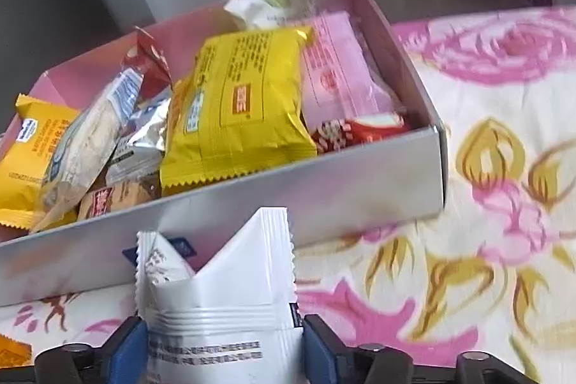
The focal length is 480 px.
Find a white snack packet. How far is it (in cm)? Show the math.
Pixel: (224, 307)
Edge pixels: (150, 347), (299, 325)
Span in pixels = √((299 - 150)² + (347 - 325)²) = 151 px
Real span ≈ 4.2 cm
Distance = focal length · real span / span in pixels = 480 · 4.2 / 151 = 13.4 cm
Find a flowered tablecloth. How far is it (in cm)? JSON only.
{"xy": [575, 218], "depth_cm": 15.9}
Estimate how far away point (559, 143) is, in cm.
18.5
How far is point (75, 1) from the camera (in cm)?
94.6
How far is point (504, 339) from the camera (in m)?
0.143
